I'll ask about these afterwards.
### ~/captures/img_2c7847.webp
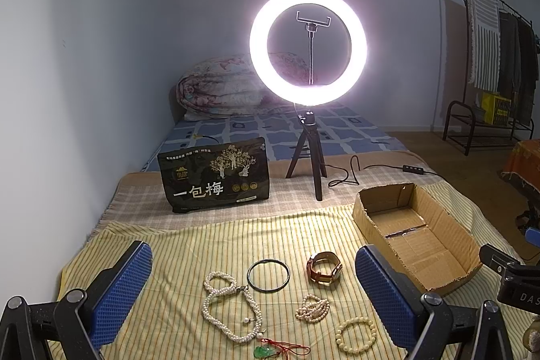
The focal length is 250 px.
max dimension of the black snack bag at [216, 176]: 24.0 cm
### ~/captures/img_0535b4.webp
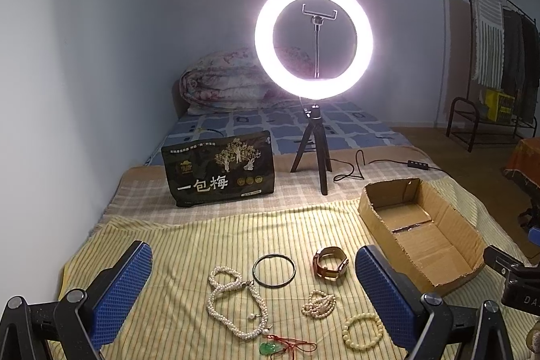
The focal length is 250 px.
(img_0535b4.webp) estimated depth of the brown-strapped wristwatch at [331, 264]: 37.7 cm
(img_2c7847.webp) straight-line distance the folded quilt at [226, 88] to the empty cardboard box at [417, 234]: 110.0 cm
